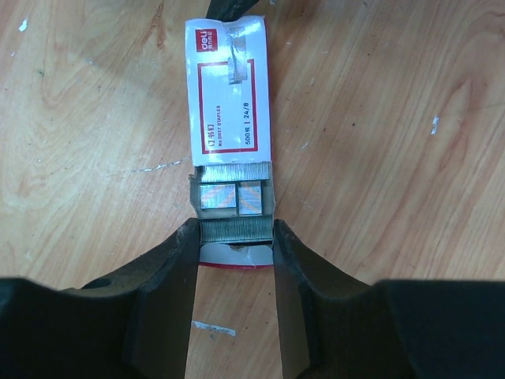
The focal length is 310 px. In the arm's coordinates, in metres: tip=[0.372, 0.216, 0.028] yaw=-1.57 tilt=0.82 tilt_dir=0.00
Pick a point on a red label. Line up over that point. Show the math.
Red label: at (206, 35)
Spot straight below the gripper: (237, 226)
Error right in the picture ≈ -0.014 m
Error up in the picture ≈ 0.090 m
Picture right, in the arm's axes = (cos(yaw), sin(yaw)) = (cos(-1.57), sin(-1.57)) = (0.001, -1.000)
Picture up, in the arm's axes = (-sin(yaw), cos(yaw)) = (1.000, 0.001)
Move = error right × picture right + error up × picture up = -0.014 × (0.001, -1.000) + 0.090 × (1.000, 0.001) = (0.090, 0.014) m
Goal = tip + move = (0.372, 0.216) + (0.090, 0.014) = (0.462, 0.230) m
Length of the move = √(0.090² + 0.014²) = 0.091 m
Already lined up (within 0.02 m)? 0.091 ≥ 0.02, so no
